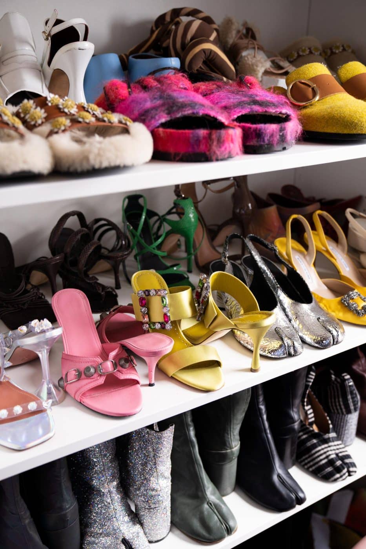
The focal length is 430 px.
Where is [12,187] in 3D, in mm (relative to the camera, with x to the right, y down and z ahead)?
(-196, -100, 497)

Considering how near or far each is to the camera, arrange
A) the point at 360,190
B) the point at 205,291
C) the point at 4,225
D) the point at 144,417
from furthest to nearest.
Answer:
the point at 360,190
the point at 4,225
the point at 205,291
the point at 144,417

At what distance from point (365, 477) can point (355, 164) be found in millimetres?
892

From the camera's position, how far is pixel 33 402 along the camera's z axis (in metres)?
0.63

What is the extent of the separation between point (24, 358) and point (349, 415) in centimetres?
74

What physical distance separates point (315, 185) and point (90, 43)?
2.95 ft

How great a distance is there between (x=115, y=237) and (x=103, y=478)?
605 millimetres

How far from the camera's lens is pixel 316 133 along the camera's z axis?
757 millimetres

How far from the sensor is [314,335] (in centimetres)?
82

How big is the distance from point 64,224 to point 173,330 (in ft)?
1.15

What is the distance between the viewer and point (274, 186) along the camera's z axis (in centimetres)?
138

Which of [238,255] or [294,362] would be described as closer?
[294,362]

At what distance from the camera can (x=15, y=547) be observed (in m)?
0.67

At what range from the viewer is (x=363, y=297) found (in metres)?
0.92

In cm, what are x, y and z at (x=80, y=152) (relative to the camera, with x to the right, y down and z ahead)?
(-12, -14, 50)

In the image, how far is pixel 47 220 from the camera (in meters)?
1.04

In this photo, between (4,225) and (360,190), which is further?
(360,190)

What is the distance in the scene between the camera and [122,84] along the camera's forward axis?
2.22 feet

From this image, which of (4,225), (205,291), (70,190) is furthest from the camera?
(4,225)

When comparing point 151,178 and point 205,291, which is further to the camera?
point 205,291

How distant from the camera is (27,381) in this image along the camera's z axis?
2.35 feet

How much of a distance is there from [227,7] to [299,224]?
23.2 inches

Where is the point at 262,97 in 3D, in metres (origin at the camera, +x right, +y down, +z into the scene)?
(0.13, -0.28, 0.69)
